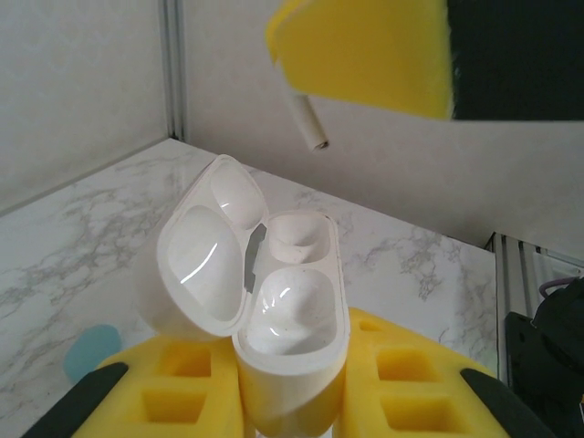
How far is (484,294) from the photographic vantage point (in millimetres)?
534

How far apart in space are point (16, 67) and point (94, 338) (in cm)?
42.0

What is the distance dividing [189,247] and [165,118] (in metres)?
0.861

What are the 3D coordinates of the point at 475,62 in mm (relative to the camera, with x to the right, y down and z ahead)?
(34, -29, 65)

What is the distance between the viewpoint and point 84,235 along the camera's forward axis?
20.58 inches

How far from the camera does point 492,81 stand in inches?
2.65

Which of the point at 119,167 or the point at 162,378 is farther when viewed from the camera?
the point at 119,167

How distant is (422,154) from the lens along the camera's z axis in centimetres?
66.8

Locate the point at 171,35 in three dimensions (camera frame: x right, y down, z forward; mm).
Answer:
(-248, -384, 743)

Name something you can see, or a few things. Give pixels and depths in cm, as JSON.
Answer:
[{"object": "white charging case", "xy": [273, 310], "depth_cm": 7.0}]

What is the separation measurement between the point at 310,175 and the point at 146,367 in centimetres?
74.5

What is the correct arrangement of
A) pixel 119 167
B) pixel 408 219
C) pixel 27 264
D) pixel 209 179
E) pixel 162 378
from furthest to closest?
1. pixel 408 219
2. pixel 119 167
3. pixel 27 264
4. pixel 209 179
5. pixel 162 378

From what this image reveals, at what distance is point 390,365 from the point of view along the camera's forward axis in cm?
7.0

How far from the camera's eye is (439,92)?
6.8cm

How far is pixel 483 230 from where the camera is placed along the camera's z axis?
68.9cm

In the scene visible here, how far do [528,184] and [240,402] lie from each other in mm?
700

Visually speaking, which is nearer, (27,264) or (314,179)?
(27,264)

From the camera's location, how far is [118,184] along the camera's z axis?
644mm
